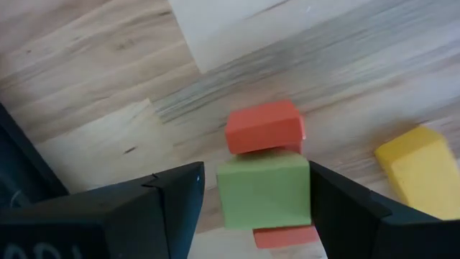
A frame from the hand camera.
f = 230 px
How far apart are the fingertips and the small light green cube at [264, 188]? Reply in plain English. The small light green cube at [264, 188] is located 0.7 in from the end effector's fingertips.
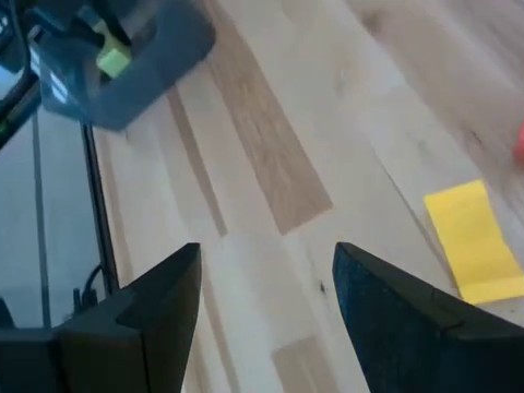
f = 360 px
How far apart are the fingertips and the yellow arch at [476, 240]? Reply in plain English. The yellow arch at [476, 240] is located 5.7 in from the end effector's fingertips.
